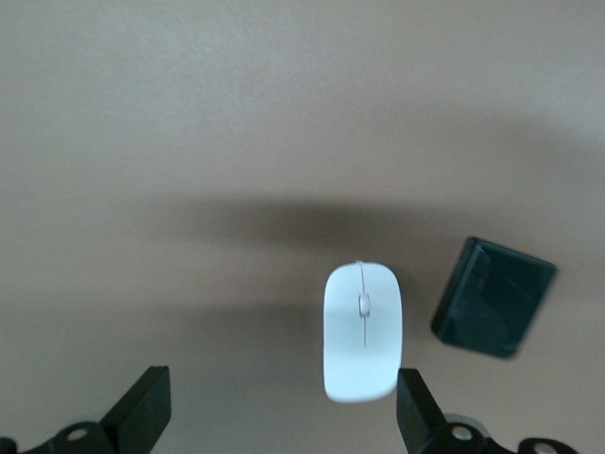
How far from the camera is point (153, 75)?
24.0cm

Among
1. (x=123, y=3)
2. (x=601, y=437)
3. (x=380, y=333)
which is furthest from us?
(x=601, y=437)

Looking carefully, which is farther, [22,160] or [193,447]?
[193,447]

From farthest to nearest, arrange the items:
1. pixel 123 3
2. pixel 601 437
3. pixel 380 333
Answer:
pixel 601 437 → pixel 380 333 → pixel 123 3

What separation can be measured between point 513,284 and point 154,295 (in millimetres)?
267

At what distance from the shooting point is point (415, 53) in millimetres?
251

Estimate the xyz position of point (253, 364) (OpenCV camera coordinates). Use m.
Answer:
(-0.038, 0.107, 0.297)

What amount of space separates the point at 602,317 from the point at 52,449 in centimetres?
38.7

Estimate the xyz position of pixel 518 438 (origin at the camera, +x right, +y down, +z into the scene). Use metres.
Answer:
(0.197, 0.192, 0.342)

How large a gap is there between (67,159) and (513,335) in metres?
0.35

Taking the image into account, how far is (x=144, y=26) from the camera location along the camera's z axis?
0.23 metres

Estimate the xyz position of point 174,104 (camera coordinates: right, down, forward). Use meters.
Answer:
(-0.081, -0.078, 0.245)

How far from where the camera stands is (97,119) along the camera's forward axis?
0.24 meters

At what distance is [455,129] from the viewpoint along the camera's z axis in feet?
0.87

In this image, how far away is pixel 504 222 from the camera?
288mm

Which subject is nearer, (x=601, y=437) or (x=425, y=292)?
(x=425, y=292)

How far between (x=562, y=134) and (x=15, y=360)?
1.401 feet

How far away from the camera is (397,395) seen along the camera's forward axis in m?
0.14

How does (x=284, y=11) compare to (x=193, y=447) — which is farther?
(x=193, y=447)

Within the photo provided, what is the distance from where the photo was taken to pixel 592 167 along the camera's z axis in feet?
0.93

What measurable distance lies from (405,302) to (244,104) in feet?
0.61

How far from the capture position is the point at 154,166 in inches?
9.98

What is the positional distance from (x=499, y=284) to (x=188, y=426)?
267mm
